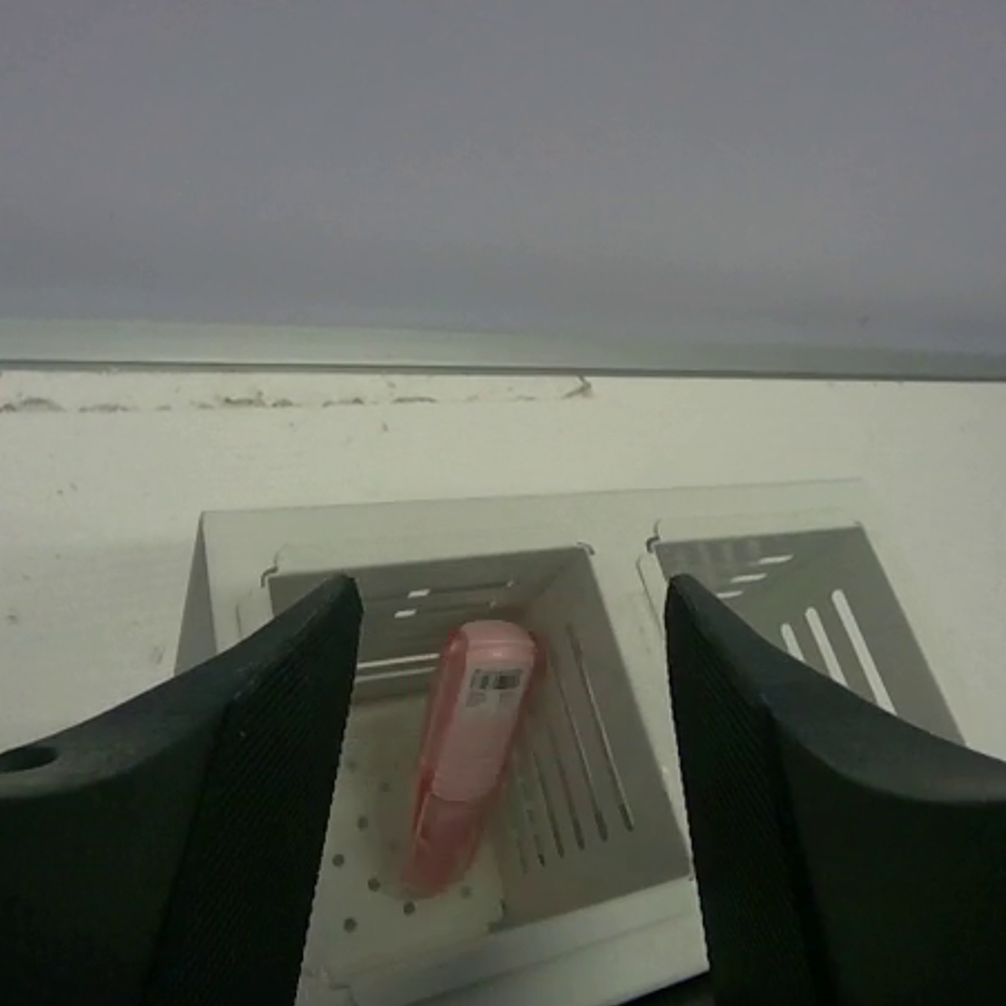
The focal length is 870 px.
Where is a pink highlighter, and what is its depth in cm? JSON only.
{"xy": [489, 661], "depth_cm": 21.4}
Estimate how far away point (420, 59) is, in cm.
30.2
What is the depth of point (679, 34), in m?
0.324
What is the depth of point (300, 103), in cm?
30.4
